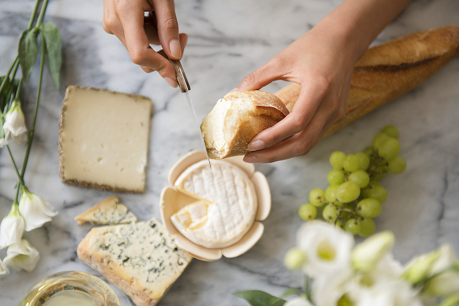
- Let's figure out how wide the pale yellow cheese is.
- 0.109 m
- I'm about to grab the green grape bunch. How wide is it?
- 0.081 m
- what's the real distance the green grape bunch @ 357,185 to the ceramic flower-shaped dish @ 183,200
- 0.198 m
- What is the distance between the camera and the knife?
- 0.359 m
